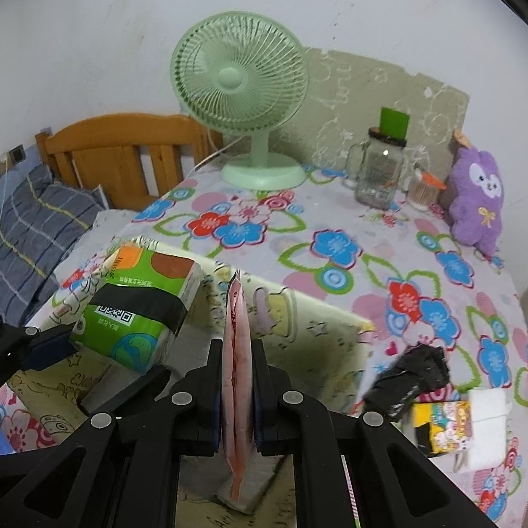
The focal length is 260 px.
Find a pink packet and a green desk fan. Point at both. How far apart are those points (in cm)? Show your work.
Pink packet: pixel (237, 376), depth ≈ 8.7 cm
Green desk fan: pixel (237, 67), depth ≈ 26.7 cm
Offset in the image plane ≈ 33.2 cm
Depth offset = 26.7 - 8.7 = 18.0 cm
Distance = sqrt(offset in the image plane^2 + depth offset^2) = sqrt(33.2^2 + 18.0^2) = 37.8 cm
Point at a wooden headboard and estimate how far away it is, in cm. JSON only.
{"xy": [93, 152], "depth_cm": 76.7}
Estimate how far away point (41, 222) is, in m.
0.722
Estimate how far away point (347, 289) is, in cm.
29.0
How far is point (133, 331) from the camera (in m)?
0.120
